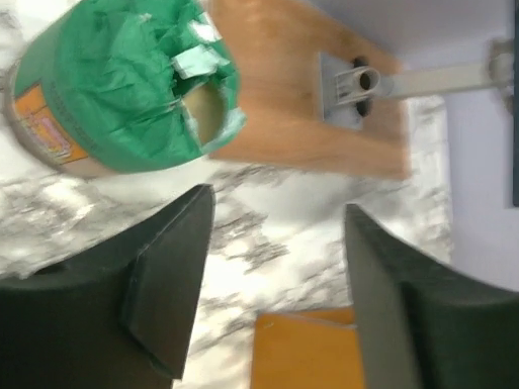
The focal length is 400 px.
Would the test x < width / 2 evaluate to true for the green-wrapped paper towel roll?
Yes
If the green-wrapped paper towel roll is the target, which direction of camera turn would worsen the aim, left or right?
Right
